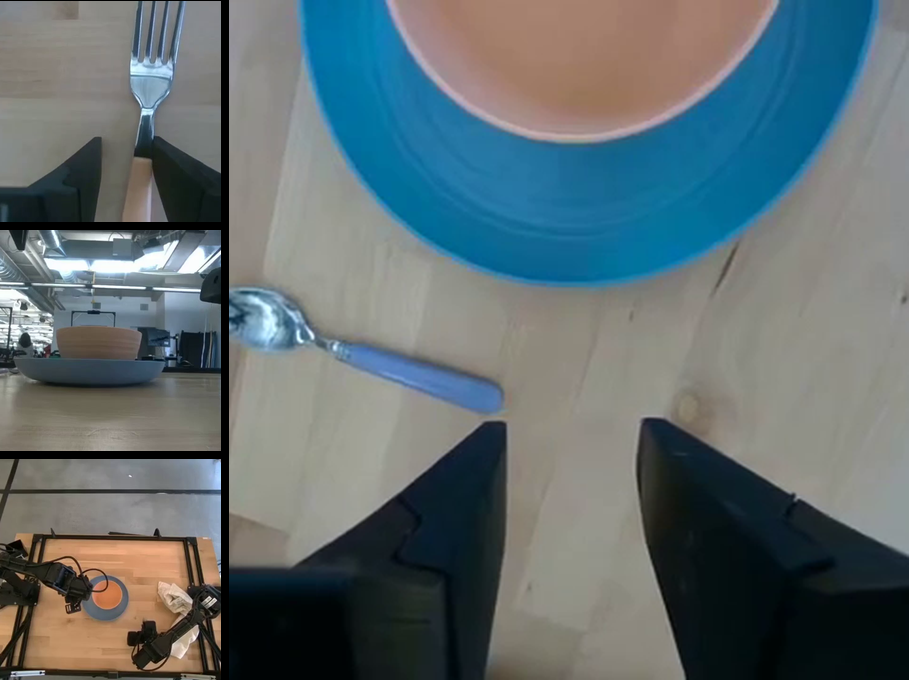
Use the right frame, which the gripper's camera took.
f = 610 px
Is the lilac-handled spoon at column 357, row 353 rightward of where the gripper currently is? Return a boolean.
False
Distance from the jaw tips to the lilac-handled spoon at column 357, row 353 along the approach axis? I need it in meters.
I'd say 0.224 meters.
